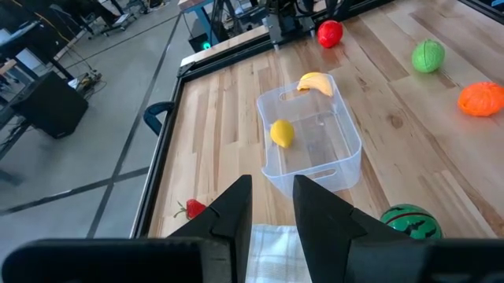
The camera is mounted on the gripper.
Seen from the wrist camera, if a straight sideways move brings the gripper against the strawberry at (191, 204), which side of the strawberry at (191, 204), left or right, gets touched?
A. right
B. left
A
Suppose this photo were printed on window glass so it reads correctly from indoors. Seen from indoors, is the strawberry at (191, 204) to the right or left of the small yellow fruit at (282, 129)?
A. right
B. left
B
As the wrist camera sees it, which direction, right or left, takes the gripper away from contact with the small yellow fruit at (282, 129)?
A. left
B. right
A
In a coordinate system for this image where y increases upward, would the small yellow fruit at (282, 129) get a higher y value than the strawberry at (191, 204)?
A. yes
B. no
A
